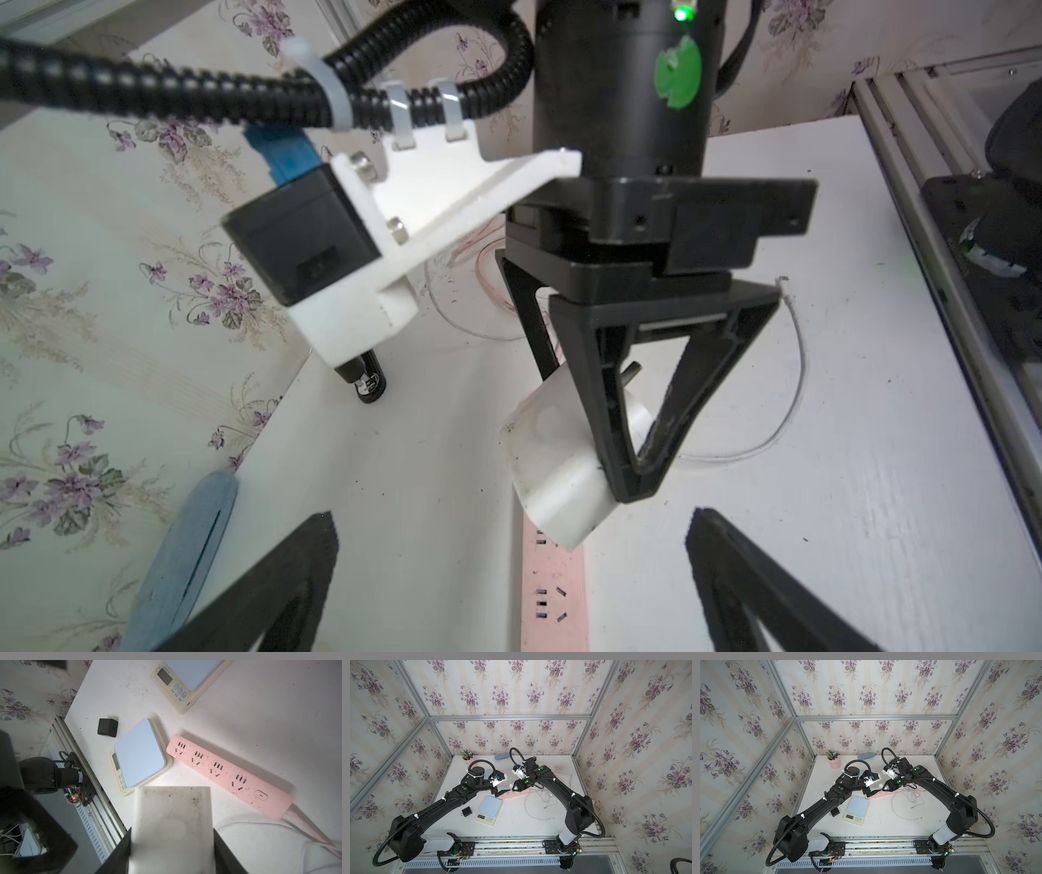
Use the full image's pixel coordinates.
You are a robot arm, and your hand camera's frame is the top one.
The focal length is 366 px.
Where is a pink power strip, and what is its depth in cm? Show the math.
Pixel: (555, 598)
Opposite edges: (521, 583), (584, 583)
Size in pixels = 584 − 521 = 63 px
Actual size ≈ 4.6 cm
Depth = focal length × actual size / size in pixels = 366 × 4.6 / 63 = 26.7 cm
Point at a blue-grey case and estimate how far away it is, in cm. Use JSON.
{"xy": [185, 548], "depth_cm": 37.6}
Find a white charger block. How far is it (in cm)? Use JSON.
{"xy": [557, 480], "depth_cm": 13.5}
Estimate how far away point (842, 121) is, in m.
0.471
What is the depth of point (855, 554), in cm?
24.2
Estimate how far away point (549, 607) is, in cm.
25.6
